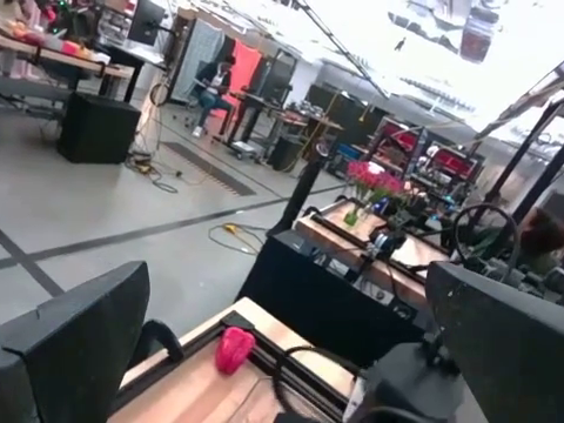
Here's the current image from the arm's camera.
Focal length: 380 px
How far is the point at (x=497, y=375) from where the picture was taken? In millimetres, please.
~84 mm
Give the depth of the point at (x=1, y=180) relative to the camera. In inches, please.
~97.3 in
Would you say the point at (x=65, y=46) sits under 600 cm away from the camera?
yes
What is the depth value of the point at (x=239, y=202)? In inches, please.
~166.4 in
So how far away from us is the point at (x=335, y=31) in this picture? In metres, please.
~4.757 m
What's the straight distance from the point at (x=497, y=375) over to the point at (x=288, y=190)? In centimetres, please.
~553.9 cm
